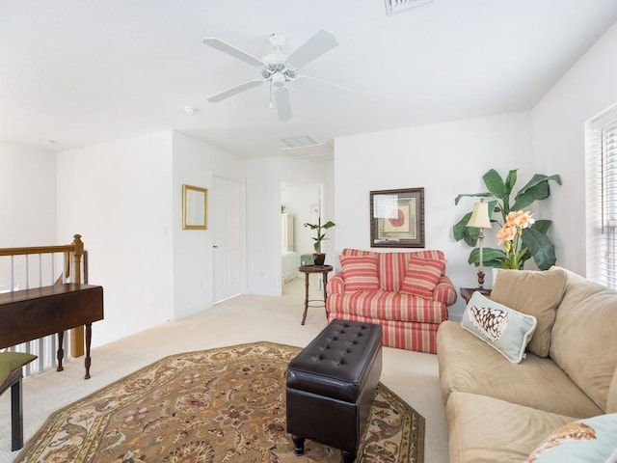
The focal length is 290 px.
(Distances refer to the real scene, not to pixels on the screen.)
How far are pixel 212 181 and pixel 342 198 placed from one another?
2.13 m

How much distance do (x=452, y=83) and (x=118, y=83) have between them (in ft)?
9.94

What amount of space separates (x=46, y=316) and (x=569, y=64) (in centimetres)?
457

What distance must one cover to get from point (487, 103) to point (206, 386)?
387cm

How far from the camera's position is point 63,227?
4.86 metres

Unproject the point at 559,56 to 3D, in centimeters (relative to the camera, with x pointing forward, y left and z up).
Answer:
(228, -198, 138)

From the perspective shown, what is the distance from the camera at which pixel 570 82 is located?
250cm

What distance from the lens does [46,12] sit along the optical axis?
5.69 feet

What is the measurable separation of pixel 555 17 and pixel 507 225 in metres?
1.52

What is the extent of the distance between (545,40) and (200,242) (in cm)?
430

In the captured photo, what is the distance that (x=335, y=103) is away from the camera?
3068 millimetres

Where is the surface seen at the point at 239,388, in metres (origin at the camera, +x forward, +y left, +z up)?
(2.20, 0.53, -1.20)

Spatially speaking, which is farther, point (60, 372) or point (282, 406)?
point (60, 372)

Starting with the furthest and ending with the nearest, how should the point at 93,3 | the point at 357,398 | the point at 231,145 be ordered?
the point at 231,145, the point at 93,3, the point at 357,398

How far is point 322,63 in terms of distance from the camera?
2.30 meters

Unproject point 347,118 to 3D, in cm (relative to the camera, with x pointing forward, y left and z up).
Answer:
(348, -47, 137)

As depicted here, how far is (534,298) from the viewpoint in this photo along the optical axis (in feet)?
6.00

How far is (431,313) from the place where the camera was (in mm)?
2807

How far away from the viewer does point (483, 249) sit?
3.11m

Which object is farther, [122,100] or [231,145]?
[231,145]

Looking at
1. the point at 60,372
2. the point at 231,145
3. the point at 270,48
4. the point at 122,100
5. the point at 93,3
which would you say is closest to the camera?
the point at 93,3

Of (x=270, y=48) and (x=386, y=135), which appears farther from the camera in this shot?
(x=386, y=135)

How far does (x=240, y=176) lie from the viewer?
5.30 meters
